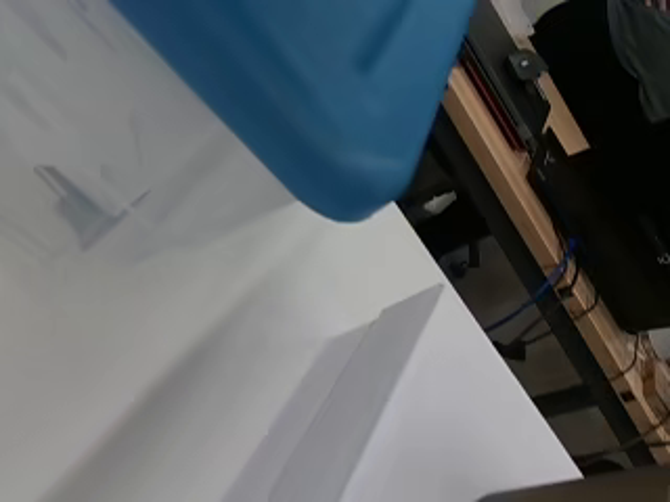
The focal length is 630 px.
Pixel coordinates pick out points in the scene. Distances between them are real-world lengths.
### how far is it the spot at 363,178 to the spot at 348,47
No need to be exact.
0.03 m

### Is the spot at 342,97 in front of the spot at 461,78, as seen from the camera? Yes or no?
yes

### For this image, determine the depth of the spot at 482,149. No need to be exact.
1.04 m

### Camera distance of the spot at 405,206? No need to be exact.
2.26 m

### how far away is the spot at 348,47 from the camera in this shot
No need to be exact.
0.15 m

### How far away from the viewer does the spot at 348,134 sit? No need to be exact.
0.14 m

